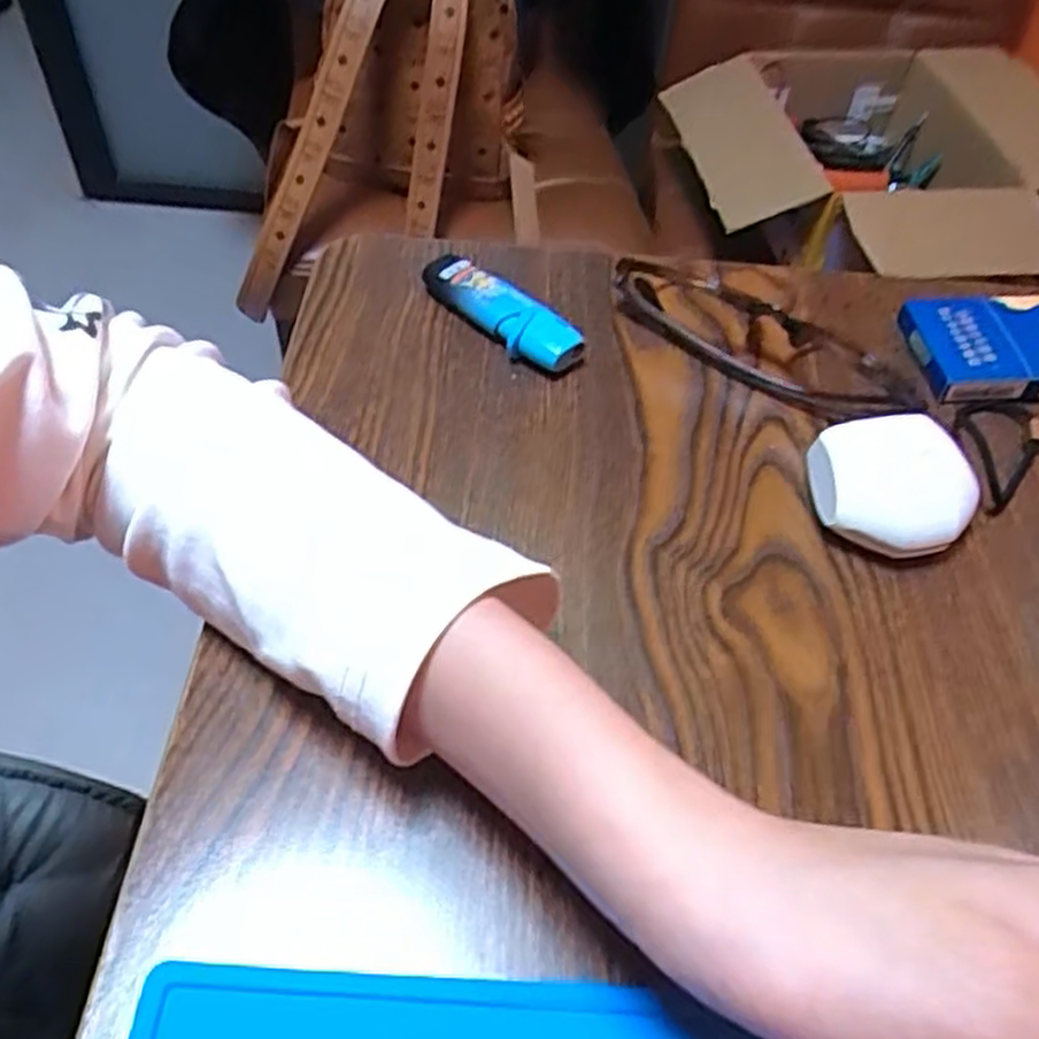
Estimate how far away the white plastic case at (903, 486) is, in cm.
33.0
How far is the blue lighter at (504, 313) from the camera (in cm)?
39.3
